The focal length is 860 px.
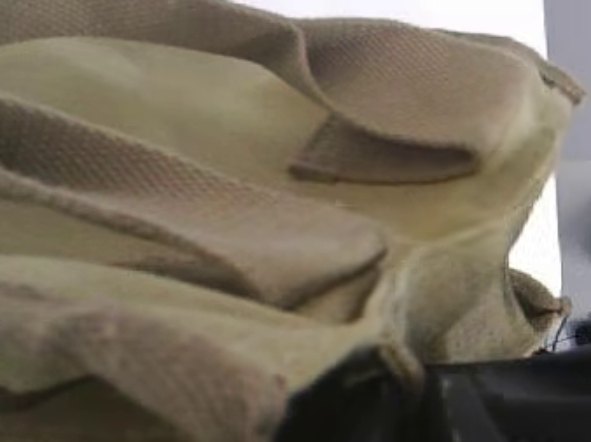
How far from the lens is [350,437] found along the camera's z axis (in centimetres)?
9.6

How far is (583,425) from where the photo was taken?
0.402 ft

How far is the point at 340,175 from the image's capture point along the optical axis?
18.2cm

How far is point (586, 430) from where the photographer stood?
12.2 centimetres

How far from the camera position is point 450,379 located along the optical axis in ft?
0.367
